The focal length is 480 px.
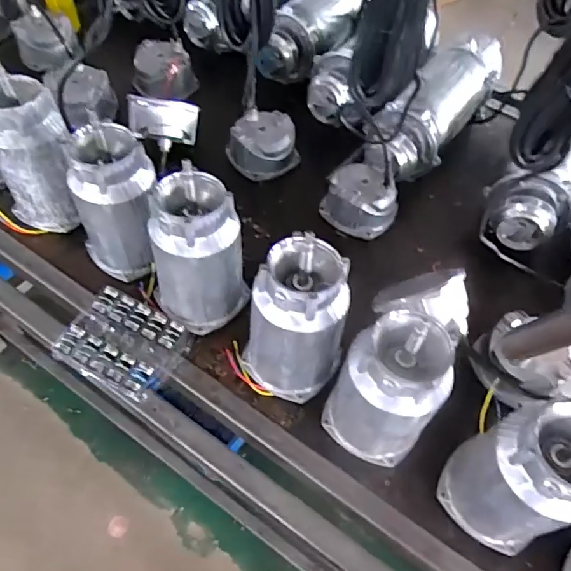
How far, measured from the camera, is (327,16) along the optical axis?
112.7cm

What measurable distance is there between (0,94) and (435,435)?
804mm

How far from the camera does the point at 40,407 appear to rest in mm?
1489

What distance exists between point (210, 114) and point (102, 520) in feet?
3.63

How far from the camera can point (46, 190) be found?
0.80 meters

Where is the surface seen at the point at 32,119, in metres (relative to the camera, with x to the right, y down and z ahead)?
(-0.370, -0.239, 0.733)

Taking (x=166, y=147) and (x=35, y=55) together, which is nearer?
(x=166, y=147)

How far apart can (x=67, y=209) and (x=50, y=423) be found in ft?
2.88

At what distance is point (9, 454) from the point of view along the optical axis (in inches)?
52.29

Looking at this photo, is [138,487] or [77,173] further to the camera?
[138,487]

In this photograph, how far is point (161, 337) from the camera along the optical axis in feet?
2.37

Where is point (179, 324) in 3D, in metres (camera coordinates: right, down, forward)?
(-0.162, 0.061, 0.737)

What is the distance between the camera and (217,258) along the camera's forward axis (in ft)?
2.12

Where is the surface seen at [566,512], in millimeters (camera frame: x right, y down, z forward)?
(279, 225, 455)

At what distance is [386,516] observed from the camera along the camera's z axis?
610 mm

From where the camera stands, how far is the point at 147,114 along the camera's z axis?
923mm

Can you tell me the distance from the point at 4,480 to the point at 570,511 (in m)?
1.38

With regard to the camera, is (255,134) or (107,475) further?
(107,475)

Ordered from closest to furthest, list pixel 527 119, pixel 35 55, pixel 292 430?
1. pixel 527 119
2. pixel 292 430
3. pixel 35 55

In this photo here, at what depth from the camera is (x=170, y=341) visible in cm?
72.3

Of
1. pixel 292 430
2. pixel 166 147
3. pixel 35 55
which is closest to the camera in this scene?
pixel 292 430

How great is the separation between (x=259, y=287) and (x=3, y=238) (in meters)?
0.52

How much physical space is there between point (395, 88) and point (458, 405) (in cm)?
42.9
